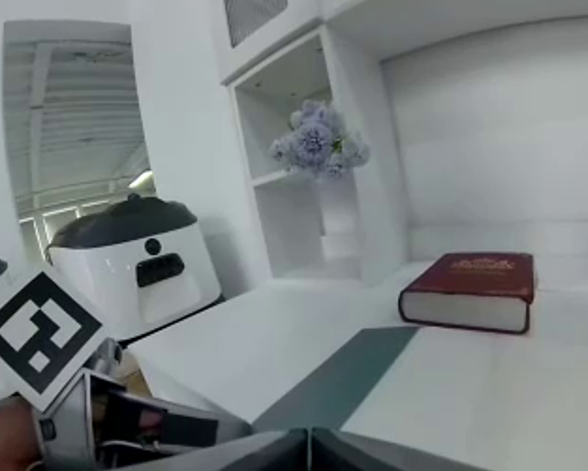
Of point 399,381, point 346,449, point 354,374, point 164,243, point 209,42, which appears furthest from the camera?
point 209,42

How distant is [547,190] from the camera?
1.580 feet

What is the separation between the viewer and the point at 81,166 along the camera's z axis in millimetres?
4217

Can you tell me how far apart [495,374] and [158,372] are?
0.420 metres

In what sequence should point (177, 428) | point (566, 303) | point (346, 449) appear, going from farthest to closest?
point (566, 303) → point (177, 428) → point (346, 449)

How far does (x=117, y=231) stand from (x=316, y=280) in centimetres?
64.2

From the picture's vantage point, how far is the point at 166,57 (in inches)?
52.48

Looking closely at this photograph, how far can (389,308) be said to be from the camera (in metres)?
0.406

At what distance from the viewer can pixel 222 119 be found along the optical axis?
3.666ft

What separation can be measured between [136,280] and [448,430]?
0.908 m

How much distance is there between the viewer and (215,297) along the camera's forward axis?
106.0cm

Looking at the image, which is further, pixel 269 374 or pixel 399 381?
pixel 269 374

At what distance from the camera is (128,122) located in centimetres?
343.1

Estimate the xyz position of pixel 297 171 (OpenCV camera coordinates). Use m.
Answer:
(0.006, -0.116, 0.519)

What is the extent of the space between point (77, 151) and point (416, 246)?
15.394ft

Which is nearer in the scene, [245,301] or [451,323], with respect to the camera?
[451,323]

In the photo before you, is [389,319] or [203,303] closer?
[389,319]

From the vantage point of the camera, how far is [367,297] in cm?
47.9

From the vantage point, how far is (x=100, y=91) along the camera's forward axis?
2504 millimetres

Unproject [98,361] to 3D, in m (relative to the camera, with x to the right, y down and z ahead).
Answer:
(-0.122, 0.072, 0.144)

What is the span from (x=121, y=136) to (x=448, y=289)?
4570mm

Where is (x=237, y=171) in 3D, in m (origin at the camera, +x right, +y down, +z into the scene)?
(-0.219, -0.252, 1.114)

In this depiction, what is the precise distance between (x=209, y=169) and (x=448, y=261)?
1.070m
